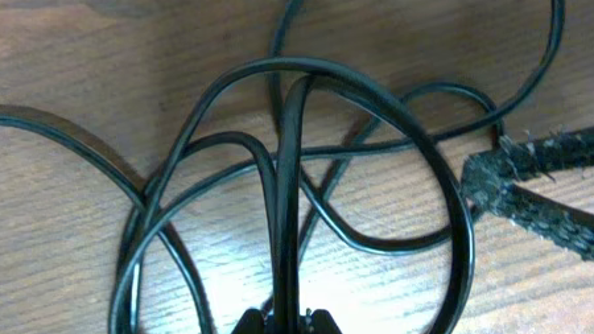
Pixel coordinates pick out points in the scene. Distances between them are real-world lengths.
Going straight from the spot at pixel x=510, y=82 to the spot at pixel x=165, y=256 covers 0.169m.
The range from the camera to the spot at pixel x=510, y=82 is 0.193m.
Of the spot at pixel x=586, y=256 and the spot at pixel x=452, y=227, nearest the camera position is the spot at pixel x=586, y=256.
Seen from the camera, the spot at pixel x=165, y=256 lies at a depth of 0.178m.
